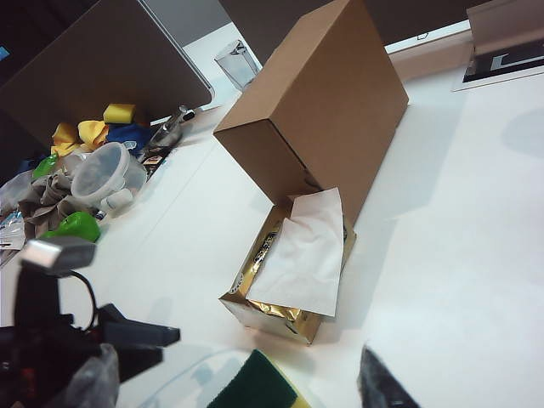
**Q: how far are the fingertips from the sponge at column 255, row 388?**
0.282m.

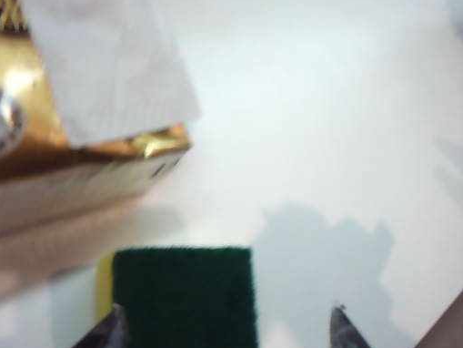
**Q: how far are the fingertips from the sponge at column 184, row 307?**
0.092m.

